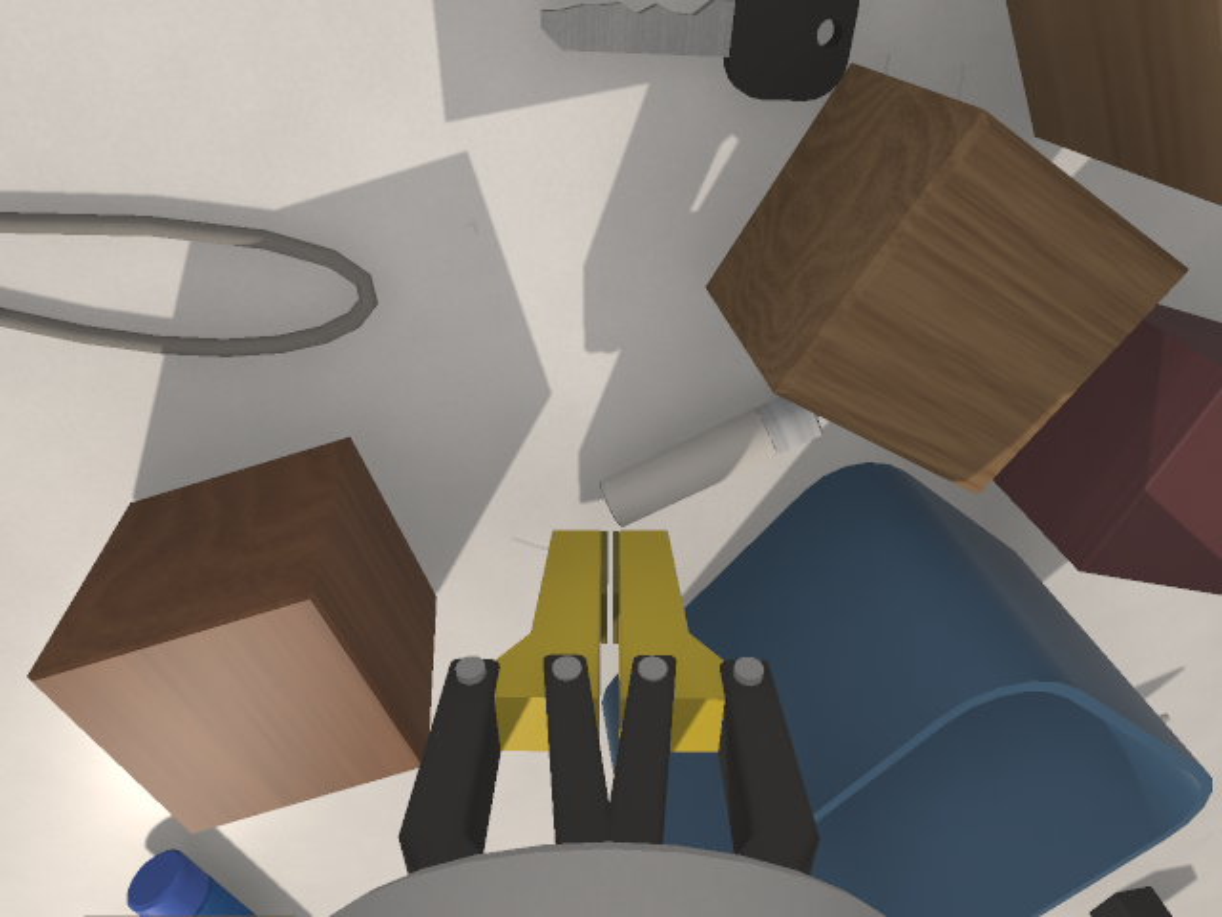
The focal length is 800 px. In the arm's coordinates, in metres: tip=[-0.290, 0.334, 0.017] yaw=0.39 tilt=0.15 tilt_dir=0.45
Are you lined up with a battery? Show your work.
Battery: pixel (709, 459)
Where the gripper would land: (602, 519)
Gap right in the picture ~ 0.020 m
Gap up in the picture ~ 0.020 m
Picture right, in the arm's axes = (cos(yaw), sin(yaw)) = (cos(0.39), sin(0.39)) = (0.925, 0.380)
Picture up, in the arm's axes = (-sin(yaw), cos(yaw)) = (-0.380, 0.925)
Move = gap right * picture right + gap up * picture up = 0.020 * (0.925, 0.380) + 0.020 * (-0.380, 0.925) = (0.011, 0.026) m
Target = tip + move = (-0.290, 0.334) + (0.011, 0.026) = (-0.279, 0.360) m
Distance to move = sqrt(0.011**2 + 0.026**2) = 0.028 m
Lined up (within 0.02 m)? 0.028 >= 0.02, so no
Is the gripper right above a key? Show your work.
Key: pixel (730, 31)
Where the gripper would land: (602, 519)
Gap right in the picture ~ 0.019 m
Gap up in the picture ~ 0.093 m
Picture right, in the arm's axes = (cos(yaw), sin(yaw)) = (cos(0.39), sin(0.39)) = (0.925, 0.380)
Picture up, in the arm's axes = (-sin(yaw), cos(yaw)) = (-0.380, 0.925)
Move = gap right * picture right + gap up * picture up = 0.019 * (0.925, 0.380) + 0.093 * (-0.380, 0.925) = (-0.018, 0.093) m
Target = tip + move = (-0.290, 0.334) + (-0.018, 0.093) = (-0.308, 0.427) m
Distance to move = sqrt((-0.018)**2 + 0.093**2) = 0.095 m
Lined up (within 0.02 m)? 0.095 >= 0.02, so no
